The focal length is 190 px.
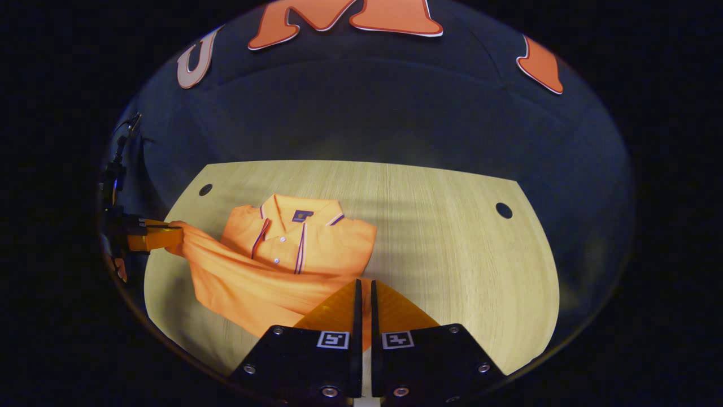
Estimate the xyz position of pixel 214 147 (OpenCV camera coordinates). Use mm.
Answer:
(-499, -234, 428)

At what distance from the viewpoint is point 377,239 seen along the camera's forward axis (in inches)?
12.03

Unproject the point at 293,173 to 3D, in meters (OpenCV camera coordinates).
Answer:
(-0.178, -0.101, 0.438)

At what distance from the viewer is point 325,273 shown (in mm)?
253

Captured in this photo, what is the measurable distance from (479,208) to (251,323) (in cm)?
51.3

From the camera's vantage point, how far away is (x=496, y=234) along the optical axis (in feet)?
1.001

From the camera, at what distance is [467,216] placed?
0.342 meters

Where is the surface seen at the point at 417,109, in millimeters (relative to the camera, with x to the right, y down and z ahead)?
(111, -227, 305)

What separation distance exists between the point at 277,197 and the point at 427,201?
32.6 centimetres

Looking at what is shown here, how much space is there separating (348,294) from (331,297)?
1.3cm

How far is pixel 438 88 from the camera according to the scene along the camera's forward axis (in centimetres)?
24.9

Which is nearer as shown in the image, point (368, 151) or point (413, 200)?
point (413, 200)

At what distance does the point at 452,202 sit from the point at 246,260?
0.416 meters

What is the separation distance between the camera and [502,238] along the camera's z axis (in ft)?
0.970

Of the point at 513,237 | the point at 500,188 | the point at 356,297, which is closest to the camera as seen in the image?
the point at 356,297

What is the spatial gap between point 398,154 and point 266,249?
1.249 feet

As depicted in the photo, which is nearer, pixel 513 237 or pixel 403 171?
pixel 513 237

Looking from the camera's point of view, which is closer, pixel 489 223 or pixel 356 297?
pixel 356 297

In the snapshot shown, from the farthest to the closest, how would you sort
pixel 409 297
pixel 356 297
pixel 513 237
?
pixel 513 237 > pixel 409 297 > pixel 356 297

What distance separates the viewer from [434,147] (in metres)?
0.392

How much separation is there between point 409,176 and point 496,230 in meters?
0.255

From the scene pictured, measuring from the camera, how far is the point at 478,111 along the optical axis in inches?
10.68

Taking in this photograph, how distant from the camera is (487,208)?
1.171ft
